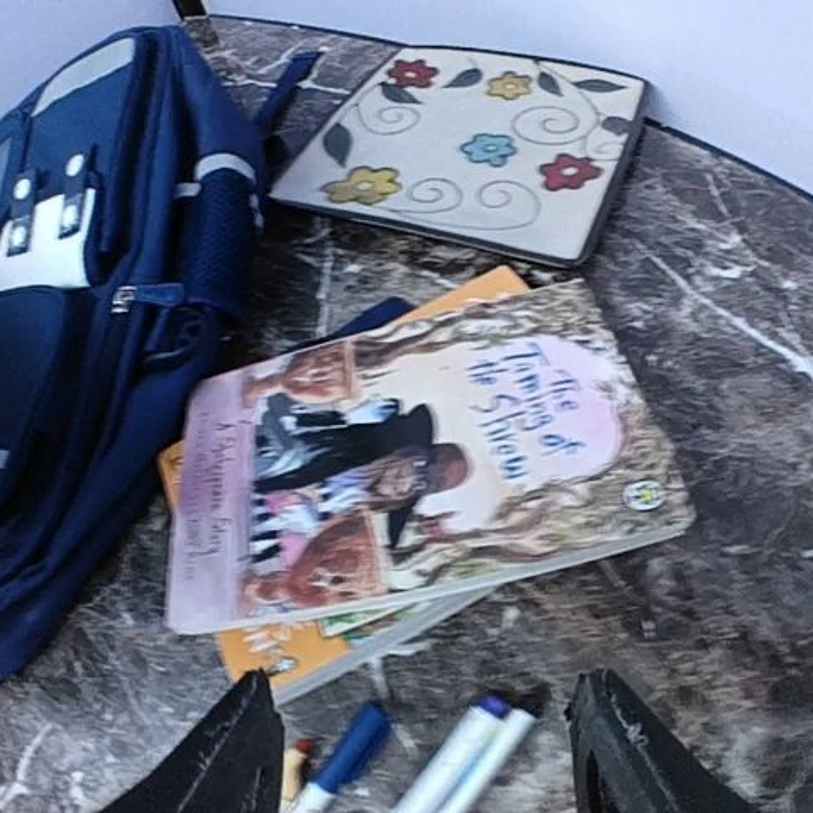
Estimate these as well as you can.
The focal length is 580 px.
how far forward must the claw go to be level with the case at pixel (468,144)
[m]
0.335 metres.
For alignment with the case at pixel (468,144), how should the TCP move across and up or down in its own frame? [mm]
Right by 26 millimetres, up by 90 millimetres.
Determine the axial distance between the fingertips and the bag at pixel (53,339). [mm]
180 millimetres.
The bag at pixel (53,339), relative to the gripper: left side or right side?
Left.
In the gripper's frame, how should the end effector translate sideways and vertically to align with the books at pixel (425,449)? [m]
Left by 0.001 metres, down by 0.025 metres.
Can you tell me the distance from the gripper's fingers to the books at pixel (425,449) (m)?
0.137 metres.
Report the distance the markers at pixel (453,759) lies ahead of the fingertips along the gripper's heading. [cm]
5.5 centimetres.
